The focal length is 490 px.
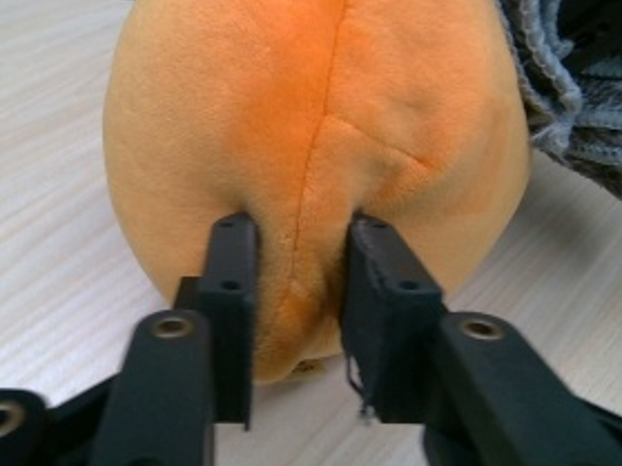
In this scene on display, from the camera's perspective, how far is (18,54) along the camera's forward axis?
261 mm

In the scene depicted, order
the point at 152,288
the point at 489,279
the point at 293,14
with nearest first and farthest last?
the point at 293,14, the point at 152,288, the point at 489,279

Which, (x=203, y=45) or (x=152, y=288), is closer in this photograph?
(x=203, y=45)

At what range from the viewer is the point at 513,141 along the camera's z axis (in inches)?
4.93

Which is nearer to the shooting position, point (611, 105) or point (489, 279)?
point (611, 105)

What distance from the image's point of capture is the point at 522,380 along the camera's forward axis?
0.202 ft

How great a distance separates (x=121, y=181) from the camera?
0.106m

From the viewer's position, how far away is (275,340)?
99 mm

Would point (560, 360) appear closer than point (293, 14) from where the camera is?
No

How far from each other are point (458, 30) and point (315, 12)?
0.029 meters

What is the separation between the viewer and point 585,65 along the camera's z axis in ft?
0.482

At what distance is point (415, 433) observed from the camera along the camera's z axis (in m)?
0.156

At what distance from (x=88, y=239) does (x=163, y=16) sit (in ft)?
0.403

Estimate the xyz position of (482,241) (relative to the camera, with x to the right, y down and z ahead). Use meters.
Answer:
(0.041, 0.002, 0.123)

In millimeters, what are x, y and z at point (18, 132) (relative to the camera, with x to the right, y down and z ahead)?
(-142, -49, 220)

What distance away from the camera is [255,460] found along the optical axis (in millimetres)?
145

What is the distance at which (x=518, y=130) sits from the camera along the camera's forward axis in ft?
0.410

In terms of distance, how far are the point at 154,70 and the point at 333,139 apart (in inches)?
1.49

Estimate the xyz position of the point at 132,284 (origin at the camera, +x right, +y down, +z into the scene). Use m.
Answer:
(-0.068, 0.019, 0.177)

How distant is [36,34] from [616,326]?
1.081ft

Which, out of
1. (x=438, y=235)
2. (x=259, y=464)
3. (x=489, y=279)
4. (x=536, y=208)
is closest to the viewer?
(x=438, y=235)

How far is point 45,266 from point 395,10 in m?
0.154

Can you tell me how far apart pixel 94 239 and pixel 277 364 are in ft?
0.392
